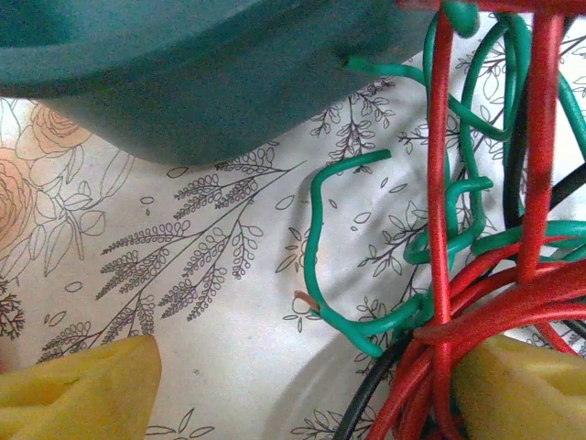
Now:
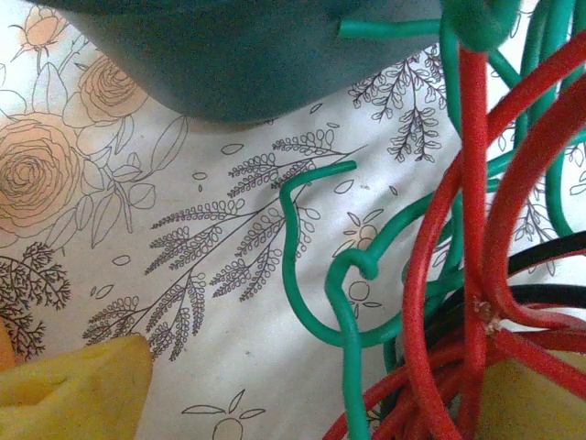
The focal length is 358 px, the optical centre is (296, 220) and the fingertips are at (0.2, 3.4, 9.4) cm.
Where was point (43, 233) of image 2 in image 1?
out of view
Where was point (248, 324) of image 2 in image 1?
[196, 342]
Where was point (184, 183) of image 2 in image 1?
[132, 208]
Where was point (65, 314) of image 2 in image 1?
[19, 344]
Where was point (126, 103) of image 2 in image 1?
[76, 133]
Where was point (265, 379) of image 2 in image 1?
[213, 397]
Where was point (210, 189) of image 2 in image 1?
[157, 212]
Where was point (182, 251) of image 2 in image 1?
[132, 275]
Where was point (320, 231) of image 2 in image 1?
[263, 247]
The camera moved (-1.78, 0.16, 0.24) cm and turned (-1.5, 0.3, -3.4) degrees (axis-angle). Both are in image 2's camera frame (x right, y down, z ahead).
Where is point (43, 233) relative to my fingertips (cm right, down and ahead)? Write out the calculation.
In image 1: out of view, so can't triangulate
Estimated depth ≈ 11.1 cm
Right of the camera = (x − centre x) × depth ÷ focal length = (43 − 296) × 11.1 ÷ 358 = -7.8 cm
Down from the camera = (y − centre y) × depth ÷ focal length = (233 − 220) × 11.1 ÷ 358 = 0.4 cm
From the fingertips = (right, down, depth) − fingertips = (-7.8, 0.4, 11.1) − (0.2, 3.4, 9.4) = (-8.0, -3.0, 1.7) cm
Between the fingers? no
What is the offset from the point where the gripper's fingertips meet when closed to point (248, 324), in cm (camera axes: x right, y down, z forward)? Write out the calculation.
In image 1: (196, 342)
Lens distortion: small
Corrected for the turn = (196, 342) rotated by (1.5, -0.3, 3.4) degrees = (188, 326)
Parallax in x = 188 − 248 = -60 px
Pixels from centre = 188 − 296 = -108 px
Depth = (focal length × move right − pixels from centre × move ahead) ÷ parallax = (358 × (-1.78) − (-108) × 0.24) ÷ (-60) = (-637.24 − (-25.92)) ÷ (-60) = -611.32 ÷ (-60) = 10.2 cm
Right of the camera = (x − centre x) × depth ÷ focal length = (248 − 296) × 10.2 ÷ 358 = -1.4 cm
Down from the camera = (y − centre y) × depth ÷ focal length = (324 − 220) × 10.2 ÷ 358 = 3.0 cm
From the fingertips = (right, down, depth) − fingertips = (-1.4, 3.0, 10.2) − (0.2, 3.4, 9.4) = (-1.6, -0.4, 0.8) cm
Between the fingers? maybe
